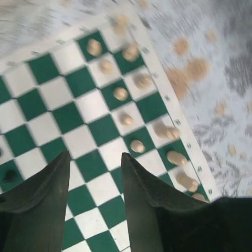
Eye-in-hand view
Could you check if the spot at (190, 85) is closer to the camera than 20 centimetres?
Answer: no
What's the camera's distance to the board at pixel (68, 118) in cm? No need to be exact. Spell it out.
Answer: thirty centimetres
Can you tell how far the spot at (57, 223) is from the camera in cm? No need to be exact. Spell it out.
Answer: ten centimetres
